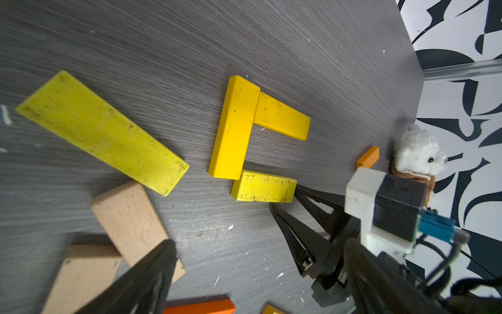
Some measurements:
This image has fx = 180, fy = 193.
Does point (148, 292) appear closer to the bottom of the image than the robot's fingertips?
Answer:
Yes.
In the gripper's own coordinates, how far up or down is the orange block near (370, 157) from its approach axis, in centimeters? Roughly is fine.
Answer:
Shift 10 centimeters down.
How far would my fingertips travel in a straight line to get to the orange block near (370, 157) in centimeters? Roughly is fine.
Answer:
Around 38 centimeters to the orange block near (370, 157).
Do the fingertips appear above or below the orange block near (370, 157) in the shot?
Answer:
The fingertips appear below the orange block near (370, 157) in the shot.
